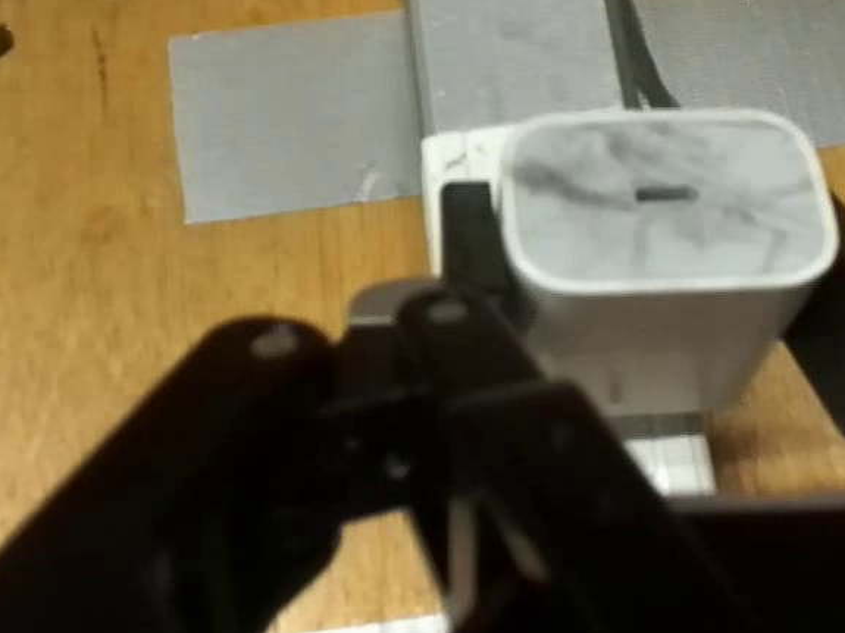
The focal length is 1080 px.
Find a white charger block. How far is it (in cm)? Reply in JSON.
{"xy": [666, 207], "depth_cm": 14.1}
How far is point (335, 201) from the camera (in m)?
0.231
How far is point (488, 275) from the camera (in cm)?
13.6
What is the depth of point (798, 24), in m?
0.248
